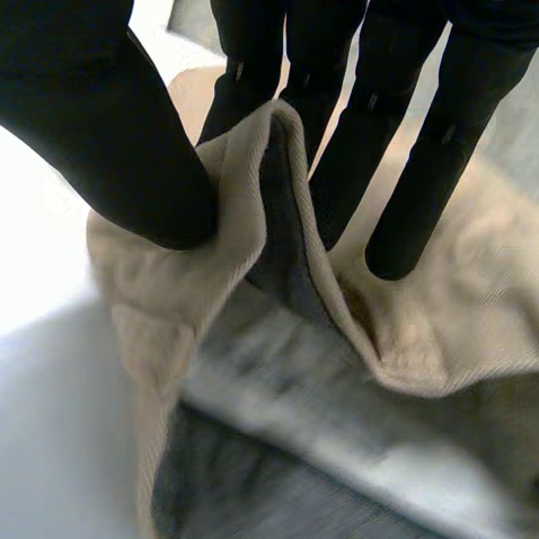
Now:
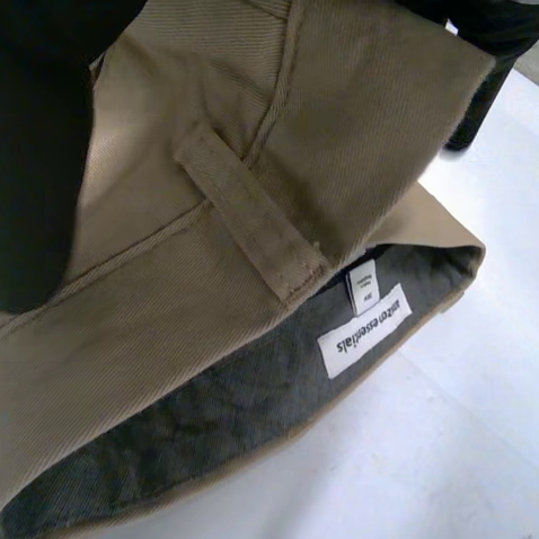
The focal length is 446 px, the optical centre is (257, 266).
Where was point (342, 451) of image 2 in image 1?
out of view
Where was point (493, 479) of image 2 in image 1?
out of view
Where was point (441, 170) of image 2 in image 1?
out of view
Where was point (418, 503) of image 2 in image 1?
out of view
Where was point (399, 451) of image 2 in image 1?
out of view
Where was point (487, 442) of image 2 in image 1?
out of view
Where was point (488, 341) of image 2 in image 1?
out of view
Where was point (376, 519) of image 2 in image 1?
out of view
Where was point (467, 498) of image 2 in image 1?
out of view
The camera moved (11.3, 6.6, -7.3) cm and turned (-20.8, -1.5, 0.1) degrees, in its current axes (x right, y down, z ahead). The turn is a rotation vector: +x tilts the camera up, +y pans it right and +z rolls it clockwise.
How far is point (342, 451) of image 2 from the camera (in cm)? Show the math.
Same point in image 1: out of view, so can't triangulate
Estimated depth ≈ 17.5 cm
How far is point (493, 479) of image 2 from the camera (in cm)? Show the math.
Same point in image 1: out of view, so can't triangulate
Estimated depth ≈ 19.2 cm
